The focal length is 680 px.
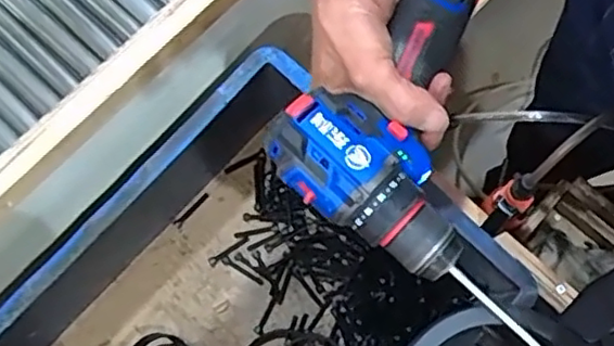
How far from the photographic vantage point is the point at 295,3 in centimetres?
74.9

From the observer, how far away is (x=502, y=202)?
26.58 inches

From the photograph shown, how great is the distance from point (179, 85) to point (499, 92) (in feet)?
2.805

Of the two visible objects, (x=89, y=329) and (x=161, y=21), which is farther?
(x=89, y=329)

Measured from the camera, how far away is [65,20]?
0.936 metres

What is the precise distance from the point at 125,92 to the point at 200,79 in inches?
5.54

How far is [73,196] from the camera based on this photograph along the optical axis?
0.695 m

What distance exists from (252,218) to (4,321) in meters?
0.268

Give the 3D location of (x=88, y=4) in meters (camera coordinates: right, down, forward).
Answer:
(-0.290, -0.225, 0.939)

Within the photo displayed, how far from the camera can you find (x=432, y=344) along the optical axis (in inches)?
16.90

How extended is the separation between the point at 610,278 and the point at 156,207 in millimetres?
463

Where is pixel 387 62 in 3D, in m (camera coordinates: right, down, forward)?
(0.051, -0.069, 0.419)

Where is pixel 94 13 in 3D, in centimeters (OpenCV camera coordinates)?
(-28.1, -21.3, 93.6)

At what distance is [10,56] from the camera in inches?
35.80

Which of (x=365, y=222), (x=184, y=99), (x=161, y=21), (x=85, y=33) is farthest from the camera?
(x=85, y=33)

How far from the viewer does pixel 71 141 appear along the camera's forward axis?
1.897 feet

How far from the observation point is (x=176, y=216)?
0.780 meters

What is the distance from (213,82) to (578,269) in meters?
0.462

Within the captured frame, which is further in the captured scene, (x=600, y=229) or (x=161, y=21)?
(x=600, y=229)

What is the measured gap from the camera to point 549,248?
759 millimetres

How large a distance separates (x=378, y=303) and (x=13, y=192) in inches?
15.21

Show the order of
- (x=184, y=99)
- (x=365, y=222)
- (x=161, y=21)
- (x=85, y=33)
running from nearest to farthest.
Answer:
(x=365, y=222), (x=161, y=21), (x=184, y=99), (x=85, y=33)

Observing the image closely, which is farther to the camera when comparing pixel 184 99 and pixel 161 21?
pixel 184 99
